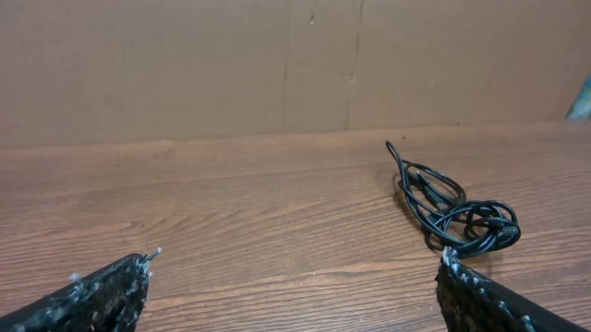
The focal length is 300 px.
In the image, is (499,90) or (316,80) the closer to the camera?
(316,80)

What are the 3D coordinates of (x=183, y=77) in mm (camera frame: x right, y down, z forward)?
(-207, -165, 547)

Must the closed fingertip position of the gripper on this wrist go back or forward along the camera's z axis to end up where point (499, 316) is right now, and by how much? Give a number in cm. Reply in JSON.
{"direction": "back", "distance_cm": 2.8}

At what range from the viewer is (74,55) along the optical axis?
490 millimetres

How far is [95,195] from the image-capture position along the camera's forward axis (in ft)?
1.37

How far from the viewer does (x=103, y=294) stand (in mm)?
74

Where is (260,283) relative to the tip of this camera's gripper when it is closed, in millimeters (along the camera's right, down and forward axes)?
(-35, 83, 205)

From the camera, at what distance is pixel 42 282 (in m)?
0.29

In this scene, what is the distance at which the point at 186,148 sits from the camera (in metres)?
0.55

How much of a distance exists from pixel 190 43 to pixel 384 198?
0.42m

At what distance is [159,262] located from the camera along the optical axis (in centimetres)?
31.8

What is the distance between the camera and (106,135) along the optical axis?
21.99 inches

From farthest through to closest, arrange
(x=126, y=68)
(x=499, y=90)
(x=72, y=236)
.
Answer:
(x=499, y=90), (x=126, y=68), (x=72, y=236)

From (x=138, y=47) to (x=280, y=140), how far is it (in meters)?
0.30

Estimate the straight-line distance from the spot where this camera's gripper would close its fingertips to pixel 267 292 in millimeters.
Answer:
217

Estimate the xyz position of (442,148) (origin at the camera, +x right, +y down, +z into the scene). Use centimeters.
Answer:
(30.1, -3.7, 61.3)

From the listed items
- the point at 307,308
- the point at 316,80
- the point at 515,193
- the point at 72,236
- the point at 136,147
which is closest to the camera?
the point at 307,308

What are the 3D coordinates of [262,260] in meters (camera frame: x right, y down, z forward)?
(-0.037, 0.102, 0.327)

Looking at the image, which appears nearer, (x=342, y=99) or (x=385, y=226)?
(x=385, y=226)

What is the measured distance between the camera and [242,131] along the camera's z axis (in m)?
0.62

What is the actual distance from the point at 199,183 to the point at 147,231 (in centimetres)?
11.6

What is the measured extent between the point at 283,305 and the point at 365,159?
0.34m

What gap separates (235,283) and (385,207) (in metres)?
0.23

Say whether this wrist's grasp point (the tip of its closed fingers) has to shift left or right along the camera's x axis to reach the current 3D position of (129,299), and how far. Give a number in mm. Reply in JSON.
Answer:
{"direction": "left", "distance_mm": 47}

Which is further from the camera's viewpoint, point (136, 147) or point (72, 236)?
point (136, 147)

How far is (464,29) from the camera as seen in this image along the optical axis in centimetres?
63.9

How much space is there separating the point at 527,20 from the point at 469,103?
0.681ft
